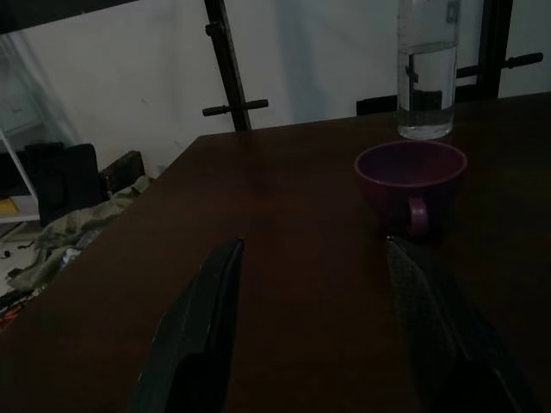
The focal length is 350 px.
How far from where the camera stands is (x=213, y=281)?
3.17 inches

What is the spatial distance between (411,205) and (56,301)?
13.29 inches

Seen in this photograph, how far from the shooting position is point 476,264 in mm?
262

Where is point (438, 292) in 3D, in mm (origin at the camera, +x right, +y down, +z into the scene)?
(37, 20, 79)

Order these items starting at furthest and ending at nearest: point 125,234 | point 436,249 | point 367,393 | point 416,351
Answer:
point 125,234, point 436,249, point 367,393, point 416,351

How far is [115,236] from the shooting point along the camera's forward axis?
0.425m

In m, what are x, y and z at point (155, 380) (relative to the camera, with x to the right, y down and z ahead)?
(-0.021, 0.031, 0.062)

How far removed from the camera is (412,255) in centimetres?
9.3

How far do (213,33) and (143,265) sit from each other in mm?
991

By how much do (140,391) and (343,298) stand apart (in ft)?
0.710

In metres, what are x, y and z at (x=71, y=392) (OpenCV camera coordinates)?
(-0.141, 0.131, 0.240)

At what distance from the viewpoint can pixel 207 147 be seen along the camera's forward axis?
65.3 cm

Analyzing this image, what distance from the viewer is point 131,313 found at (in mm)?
298

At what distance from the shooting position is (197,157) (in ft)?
2.039

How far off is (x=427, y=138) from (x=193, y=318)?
48.2 centimetres

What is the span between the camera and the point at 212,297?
0.077 meters

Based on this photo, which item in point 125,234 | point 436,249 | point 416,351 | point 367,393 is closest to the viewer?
point 416,351

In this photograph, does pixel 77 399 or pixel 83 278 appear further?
pixel 83 278

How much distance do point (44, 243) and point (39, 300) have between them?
0.792 metres

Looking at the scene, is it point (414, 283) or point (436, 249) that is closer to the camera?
point (414, 283)

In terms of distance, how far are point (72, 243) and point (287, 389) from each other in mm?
1001

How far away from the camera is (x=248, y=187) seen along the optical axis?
0.467 m
